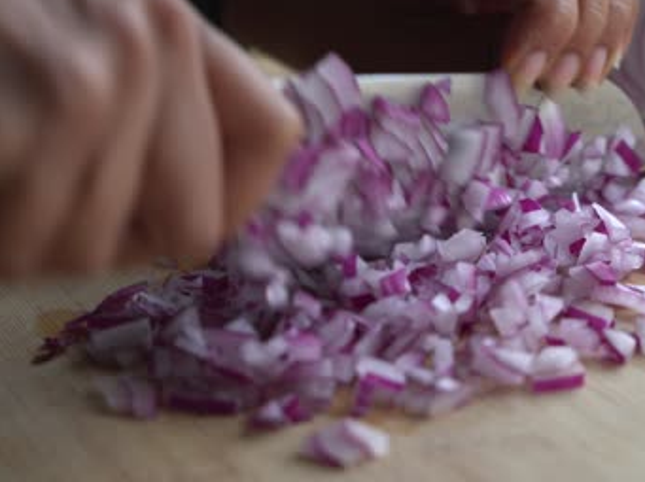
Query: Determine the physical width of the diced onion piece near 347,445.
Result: 1.1 cm
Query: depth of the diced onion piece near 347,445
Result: 37.5 cm
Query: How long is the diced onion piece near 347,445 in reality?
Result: 1.9 cm
